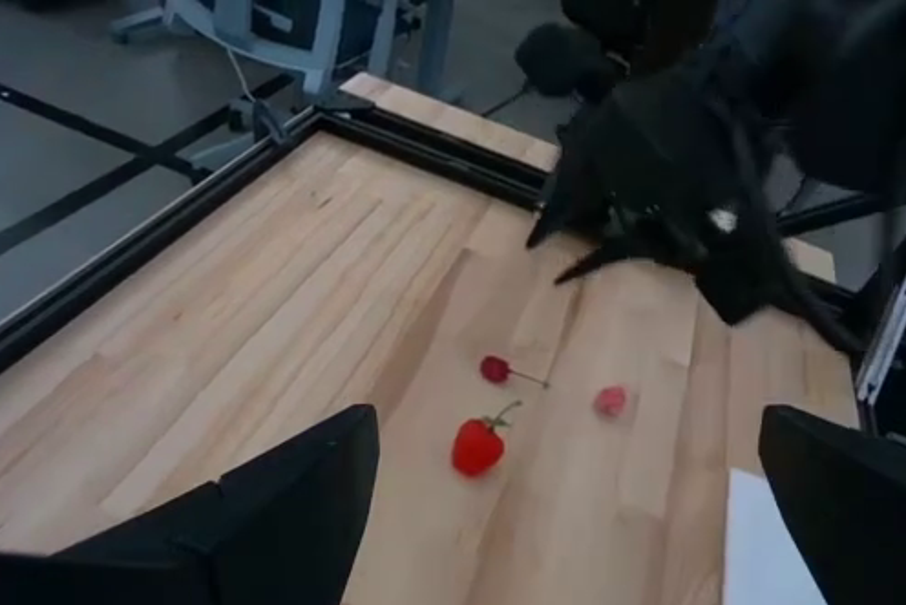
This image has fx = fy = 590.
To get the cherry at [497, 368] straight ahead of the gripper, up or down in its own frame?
In the gripper frame, the vertical direction toward the cherry at [497, 368] is down.
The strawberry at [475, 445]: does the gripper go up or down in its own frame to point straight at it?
In the gripper frame, pointing straight at the strawberry at [475, 445] requires the gripper to move down.
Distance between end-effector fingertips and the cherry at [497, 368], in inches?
Straight-line range from the fingertips to the cherry at [497, 368]: 17.7 in.
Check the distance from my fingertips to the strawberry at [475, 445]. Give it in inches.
The distance from the fingertips to the strawberry at [475, 445] is 14.7 in.
